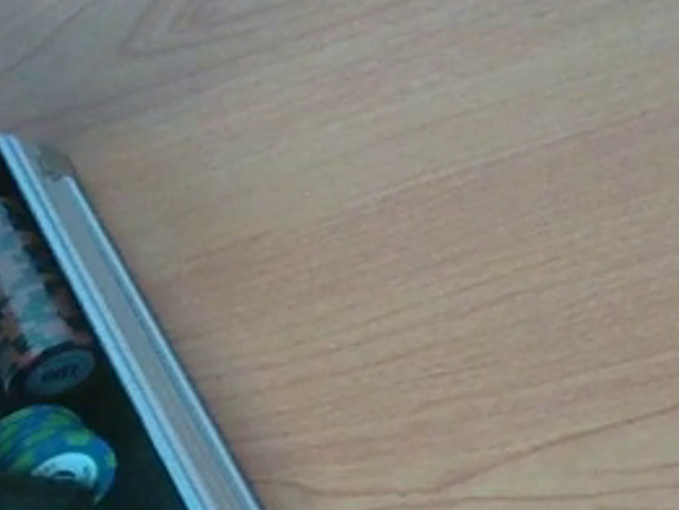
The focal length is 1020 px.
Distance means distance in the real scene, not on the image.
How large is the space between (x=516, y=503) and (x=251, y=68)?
0.18 m

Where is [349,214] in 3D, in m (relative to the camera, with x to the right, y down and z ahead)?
(0.004, -0.013, 0.348)

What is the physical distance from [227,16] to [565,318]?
17.4cm

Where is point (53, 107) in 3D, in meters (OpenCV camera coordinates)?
(-0.116, -0.059, 0.434)

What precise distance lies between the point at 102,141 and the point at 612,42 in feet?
0.69

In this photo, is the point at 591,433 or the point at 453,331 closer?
the point at 591,433

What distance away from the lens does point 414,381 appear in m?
0.33

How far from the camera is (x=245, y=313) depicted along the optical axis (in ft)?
1.21

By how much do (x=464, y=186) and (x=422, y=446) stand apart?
3.31 inches

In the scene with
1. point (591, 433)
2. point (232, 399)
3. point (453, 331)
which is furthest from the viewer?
point (232, 399)

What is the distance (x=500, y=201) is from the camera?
31.7 centimetres

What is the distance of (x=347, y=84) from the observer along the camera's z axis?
35.4cm

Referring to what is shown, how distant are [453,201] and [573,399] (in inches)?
2.93

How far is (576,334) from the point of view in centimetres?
29.9

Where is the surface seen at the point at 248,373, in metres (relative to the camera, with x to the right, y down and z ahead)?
(-0.032, 0.043, 0.365)

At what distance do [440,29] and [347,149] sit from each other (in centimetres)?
5.0

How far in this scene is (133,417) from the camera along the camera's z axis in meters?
0.37

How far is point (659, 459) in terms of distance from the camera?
0.28 meters

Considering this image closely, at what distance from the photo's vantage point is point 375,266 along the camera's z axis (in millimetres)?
341

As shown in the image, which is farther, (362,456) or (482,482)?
(362,456)

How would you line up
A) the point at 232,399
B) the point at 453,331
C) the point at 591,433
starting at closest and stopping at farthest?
the point at 591,433 < the point at 453,331 < the point at 232,399

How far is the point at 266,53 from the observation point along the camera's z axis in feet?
1.23

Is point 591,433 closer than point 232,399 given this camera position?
Yes
